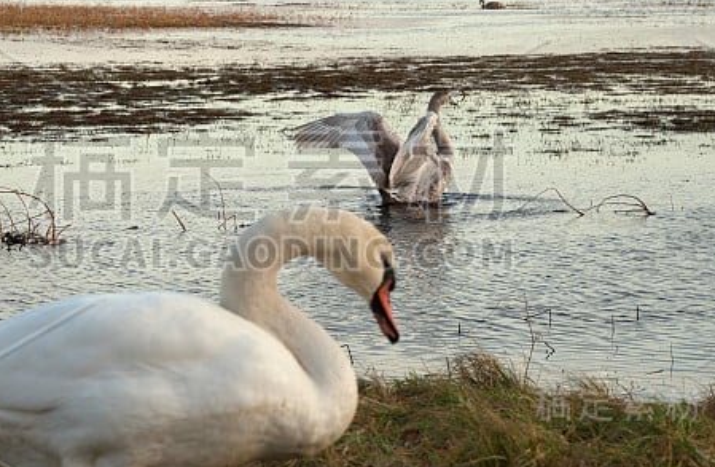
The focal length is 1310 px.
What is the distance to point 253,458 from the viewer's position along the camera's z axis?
450 cm

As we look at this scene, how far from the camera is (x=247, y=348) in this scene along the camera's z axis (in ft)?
14.2

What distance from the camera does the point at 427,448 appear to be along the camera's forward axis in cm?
578

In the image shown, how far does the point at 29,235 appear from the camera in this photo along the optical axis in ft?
38.5

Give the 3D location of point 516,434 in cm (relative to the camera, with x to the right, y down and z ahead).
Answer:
(65, 82, 548)

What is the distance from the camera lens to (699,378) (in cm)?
808

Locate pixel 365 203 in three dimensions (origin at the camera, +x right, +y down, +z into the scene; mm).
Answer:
(89, -345, 15009)

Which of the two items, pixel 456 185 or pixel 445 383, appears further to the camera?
pixel 456 185

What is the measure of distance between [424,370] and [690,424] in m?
2.40

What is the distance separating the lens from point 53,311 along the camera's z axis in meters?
4.52

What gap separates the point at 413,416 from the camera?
6328 millimetres

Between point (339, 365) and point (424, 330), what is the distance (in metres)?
4.86

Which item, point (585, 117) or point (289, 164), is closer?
point (289, 164)

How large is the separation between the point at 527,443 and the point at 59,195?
369 inches

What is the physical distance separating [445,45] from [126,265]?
22.9m

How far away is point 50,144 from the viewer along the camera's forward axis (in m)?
16.8

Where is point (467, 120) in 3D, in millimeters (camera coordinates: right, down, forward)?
(1639, -1694, 19785)

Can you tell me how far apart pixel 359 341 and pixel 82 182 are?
254 inches

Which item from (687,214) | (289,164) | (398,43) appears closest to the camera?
(687,214)

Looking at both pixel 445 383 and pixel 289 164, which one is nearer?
pixel 445 383

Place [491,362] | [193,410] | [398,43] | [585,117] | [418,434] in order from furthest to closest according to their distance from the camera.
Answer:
[398,43], [585,117], [491,362], [418,434], [193,410]

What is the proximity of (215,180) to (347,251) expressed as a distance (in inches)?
398

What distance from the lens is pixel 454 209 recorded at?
45.9 feet
